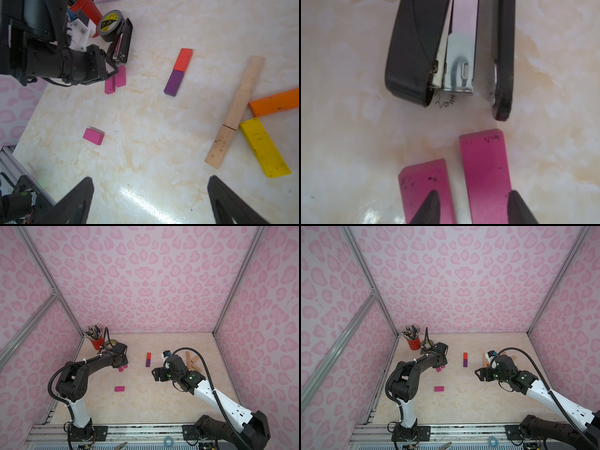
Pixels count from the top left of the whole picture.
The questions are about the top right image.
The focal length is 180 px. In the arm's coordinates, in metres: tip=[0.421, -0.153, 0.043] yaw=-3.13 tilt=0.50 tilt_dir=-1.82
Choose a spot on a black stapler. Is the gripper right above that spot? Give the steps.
Black stapler: at (450, 23)
Going straight down, the gripper lands at: (469, 184)
Offset right in the picture ≈ -0.012 m
Offset up in the picture ≈ 0.091 m
Picture right, in the arm's axes = (cos(yaw), sin(yaw)) = (cos(-3.13), sin(-3.13)) = (-1.000, -0.012)
Picture up, in the arm's axes = (-sin(yaw), cos(yaw)) = (0.012, -1.000)
Move = offset right × picture right + offset up × picture up = -0.012 × (-1.000, -0.012) + 0.091 × (0.012, -1.000) = (0.013, -0.091) m
Goal = tip + move = (0.421, -0.153) + (0.013, -0.091) = (0.434, -0.244) m
Distance to move = √(0.013² + (-0.091)²) = 0.092 m
Lined up (within 0.02 m)? 0.092 ≥ 0.02, so no
